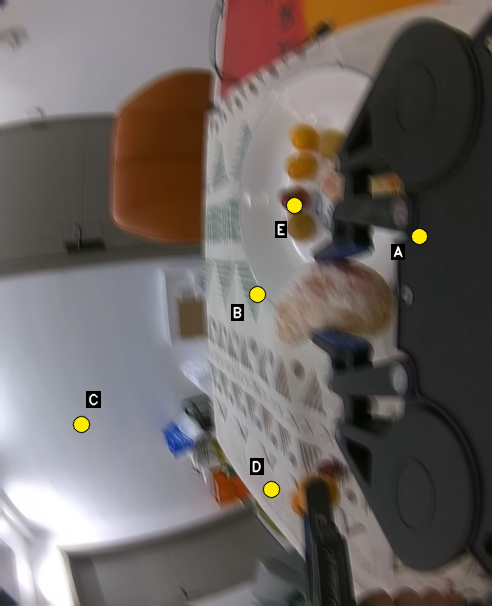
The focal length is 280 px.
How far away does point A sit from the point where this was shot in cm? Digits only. 5.1
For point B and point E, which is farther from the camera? point B
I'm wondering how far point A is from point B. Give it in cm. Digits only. 29.4
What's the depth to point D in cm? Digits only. 38.2
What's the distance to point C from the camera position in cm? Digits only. 152.3
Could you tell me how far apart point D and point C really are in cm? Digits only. 173.3
